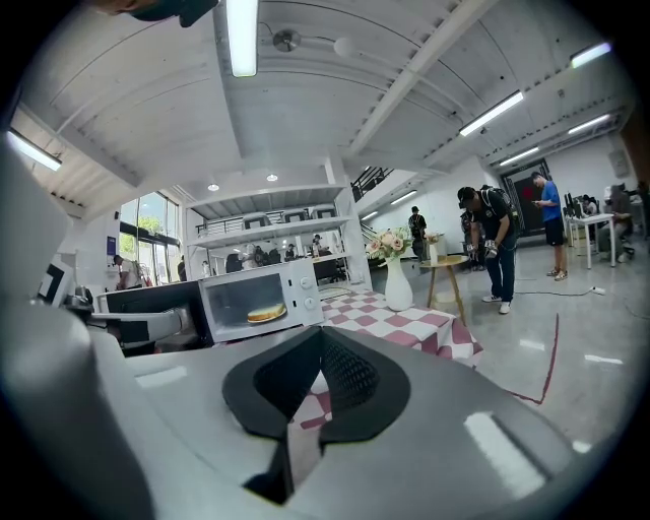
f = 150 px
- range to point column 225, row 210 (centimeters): 176
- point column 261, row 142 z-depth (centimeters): 198
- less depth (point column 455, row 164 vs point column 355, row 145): point column 355, row 145
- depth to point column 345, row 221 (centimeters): 199
